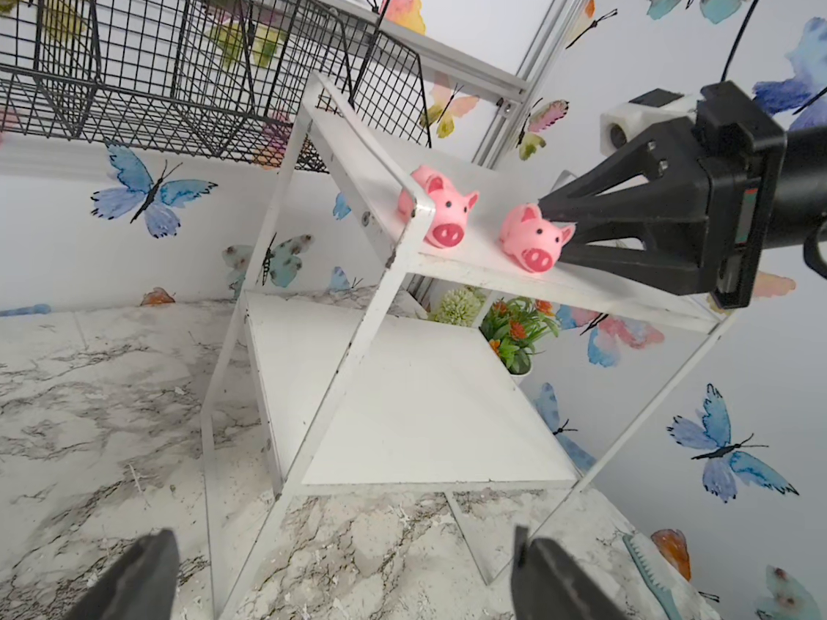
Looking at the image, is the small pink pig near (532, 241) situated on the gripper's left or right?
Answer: Right
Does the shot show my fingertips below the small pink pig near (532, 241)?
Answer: Yes
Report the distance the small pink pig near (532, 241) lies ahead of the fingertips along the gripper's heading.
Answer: 7.1 in
